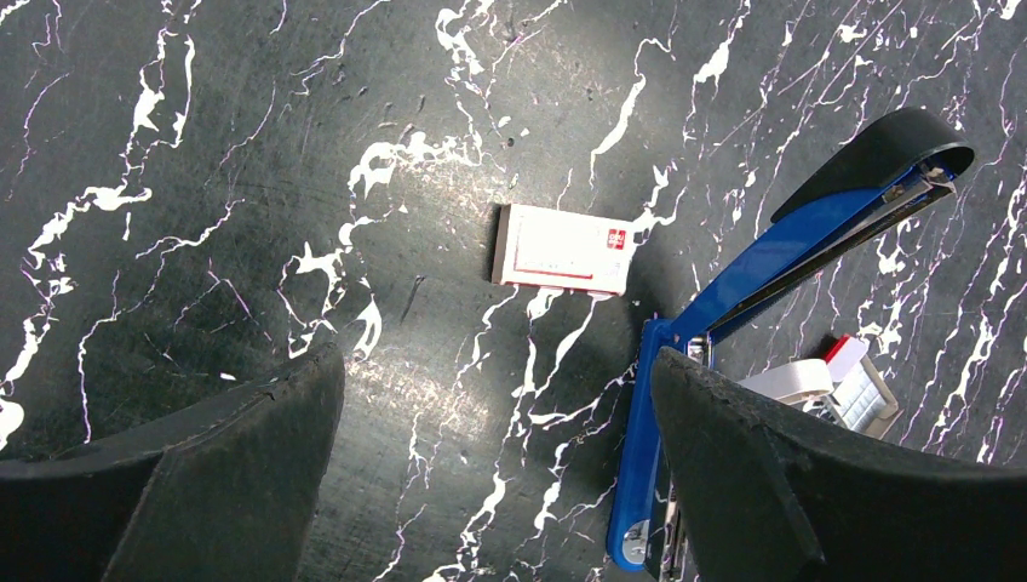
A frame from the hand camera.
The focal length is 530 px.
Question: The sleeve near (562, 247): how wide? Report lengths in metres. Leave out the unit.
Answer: 0.037

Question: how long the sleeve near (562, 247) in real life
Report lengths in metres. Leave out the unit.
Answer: 0.072

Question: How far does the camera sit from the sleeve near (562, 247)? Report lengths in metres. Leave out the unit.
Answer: 0.257

